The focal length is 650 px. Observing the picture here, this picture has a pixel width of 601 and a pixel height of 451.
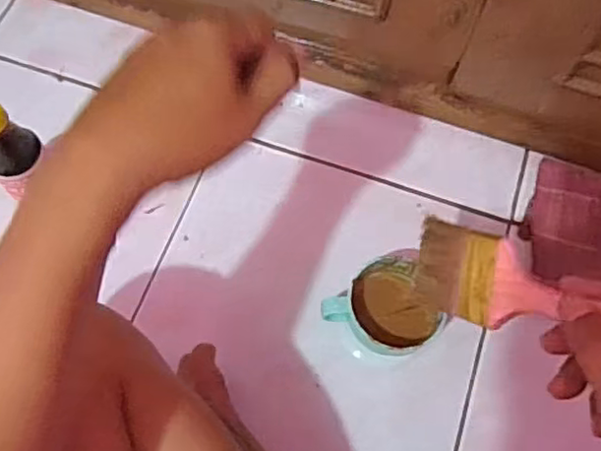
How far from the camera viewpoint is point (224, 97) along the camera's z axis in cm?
29.2

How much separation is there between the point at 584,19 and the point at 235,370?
1.529ft

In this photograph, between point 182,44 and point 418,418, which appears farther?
point 418,418

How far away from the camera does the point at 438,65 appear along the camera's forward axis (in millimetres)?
650

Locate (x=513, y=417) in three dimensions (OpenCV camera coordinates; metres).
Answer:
(0.176, 0.159, 0.567)

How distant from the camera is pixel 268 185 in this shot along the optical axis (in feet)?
2.139

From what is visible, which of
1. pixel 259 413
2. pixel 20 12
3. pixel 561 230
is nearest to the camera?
pixel 259 413

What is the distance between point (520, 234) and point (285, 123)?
25.5 cm

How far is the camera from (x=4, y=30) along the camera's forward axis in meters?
0.721

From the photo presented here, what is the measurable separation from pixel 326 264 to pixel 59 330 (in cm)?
37.5

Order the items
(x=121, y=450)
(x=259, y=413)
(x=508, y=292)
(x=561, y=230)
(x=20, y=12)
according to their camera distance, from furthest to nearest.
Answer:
(x=20, y=12) → (x=561, y=230) → (x=259, y=413) → (x=508, y=292) → (x=121, y=450)

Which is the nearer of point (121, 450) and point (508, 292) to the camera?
point (121, 450)

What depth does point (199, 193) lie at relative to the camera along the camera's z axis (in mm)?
643

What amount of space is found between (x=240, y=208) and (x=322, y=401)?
0.199 m

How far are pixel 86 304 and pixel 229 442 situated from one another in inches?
6.92

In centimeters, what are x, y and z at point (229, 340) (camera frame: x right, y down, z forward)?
(-6.4, 10.2, 57.7)

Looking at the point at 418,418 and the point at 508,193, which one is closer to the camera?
the point at 418,418

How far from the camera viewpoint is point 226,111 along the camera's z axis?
0.965 feet

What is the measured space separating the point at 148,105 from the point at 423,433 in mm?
409

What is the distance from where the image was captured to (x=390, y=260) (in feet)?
1.868

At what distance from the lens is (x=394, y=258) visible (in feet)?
1.870

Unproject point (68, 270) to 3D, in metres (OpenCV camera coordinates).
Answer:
(-0.096, 0.018, 0.260)

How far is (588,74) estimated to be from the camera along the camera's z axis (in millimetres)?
574
